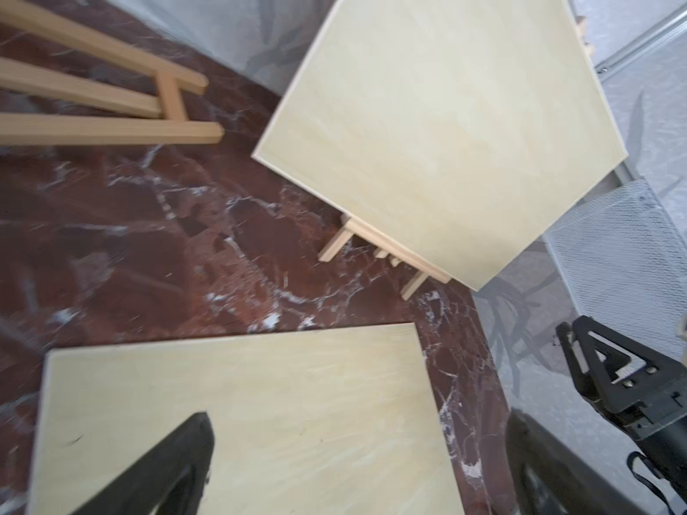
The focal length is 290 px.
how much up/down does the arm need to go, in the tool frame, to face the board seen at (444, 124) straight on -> 6.6 cm up
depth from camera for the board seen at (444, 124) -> around 33.8 cm
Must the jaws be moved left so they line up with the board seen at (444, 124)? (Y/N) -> N
